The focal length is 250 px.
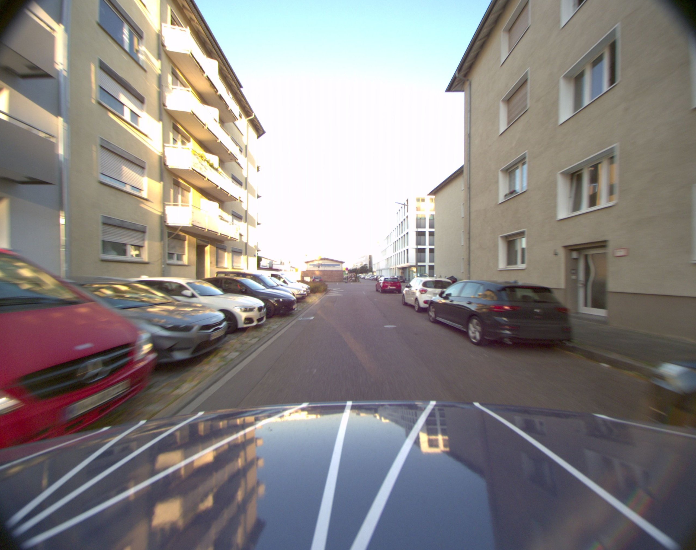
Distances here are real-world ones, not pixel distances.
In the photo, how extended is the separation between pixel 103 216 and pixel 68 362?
9868 mm

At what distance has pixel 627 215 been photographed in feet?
20.0

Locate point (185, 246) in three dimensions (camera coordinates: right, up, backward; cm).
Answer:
(-887, 155, -1356)

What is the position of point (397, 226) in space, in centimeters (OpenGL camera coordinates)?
(1241, 1227, -6268)

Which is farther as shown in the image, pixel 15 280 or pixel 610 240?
pixel 610 240

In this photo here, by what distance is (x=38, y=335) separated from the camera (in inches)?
89.2

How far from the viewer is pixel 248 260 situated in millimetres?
21940

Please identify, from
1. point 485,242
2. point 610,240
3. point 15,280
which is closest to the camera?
point 15,280

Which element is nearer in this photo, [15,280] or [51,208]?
[15,280]

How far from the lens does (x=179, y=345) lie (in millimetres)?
3892

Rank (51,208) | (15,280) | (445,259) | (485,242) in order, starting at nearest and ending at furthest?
(15,280)
(51,208)
(485,242)
(445,259)

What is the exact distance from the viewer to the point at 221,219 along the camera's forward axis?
15123 millimetres

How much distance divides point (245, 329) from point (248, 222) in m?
17.6

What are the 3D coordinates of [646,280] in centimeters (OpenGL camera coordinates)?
(692, -14, -568)

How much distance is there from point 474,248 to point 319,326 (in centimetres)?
1017

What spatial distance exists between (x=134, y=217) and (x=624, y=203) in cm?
1637

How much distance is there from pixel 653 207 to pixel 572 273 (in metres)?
2.65

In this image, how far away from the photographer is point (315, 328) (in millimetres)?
8067

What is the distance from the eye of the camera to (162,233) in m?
11.9

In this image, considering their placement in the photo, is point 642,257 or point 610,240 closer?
point 642,257

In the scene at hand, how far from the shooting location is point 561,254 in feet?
26.2

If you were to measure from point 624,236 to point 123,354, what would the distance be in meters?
10.1

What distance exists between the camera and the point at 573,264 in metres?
7.78
